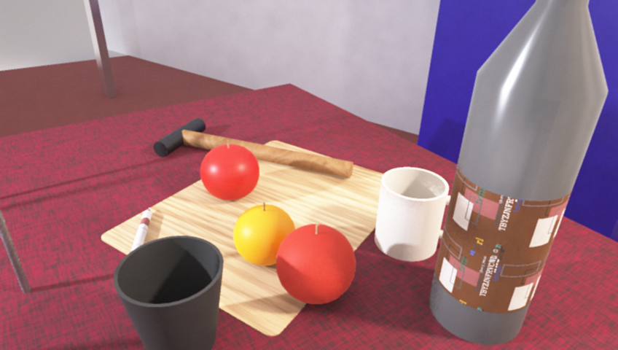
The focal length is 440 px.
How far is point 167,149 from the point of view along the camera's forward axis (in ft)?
2.27

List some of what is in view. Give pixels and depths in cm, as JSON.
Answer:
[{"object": "pen", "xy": [142, 229], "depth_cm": 52.0}, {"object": "cup", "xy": [171, 281], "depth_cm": 40.3}, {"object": "mug", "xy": [408, 216], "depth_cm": 47.1}, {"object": "hammer", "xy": [259, 151], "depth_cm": 68.6}]

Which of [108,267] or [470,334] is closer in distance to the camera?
[470,334]

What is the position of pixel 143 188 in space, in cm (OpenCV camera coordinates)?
(-23.3, 1.9, 62.2)

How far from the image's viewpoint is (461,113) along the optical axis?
1656mm

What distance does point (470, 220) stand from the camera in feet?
1.17

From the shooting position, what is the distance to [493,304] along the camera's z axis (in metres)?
0.38

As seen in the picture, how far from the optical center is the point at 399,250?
1.624 feet

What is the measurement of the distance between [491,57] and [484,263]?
0.538 feet

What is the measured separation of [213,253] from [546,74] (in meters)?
0.29

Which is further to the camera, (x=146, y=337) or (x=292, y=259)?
(x=292, y=259)

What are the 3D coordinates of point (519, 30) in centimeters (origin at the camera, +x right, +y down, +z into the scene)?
(14.6, -10.0, 30.5)

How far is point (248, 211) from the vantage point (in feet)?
1.54

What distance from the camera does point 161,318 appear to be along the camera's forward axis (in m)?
0.33

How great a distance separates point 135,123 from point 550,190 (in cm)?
71.7

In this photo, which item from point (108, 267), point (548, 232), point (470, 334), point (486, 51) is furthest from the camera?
point (486, 51)

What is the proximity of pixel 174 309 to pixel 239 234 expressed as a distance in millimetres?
142

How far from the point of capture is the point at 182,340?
13.75 inches
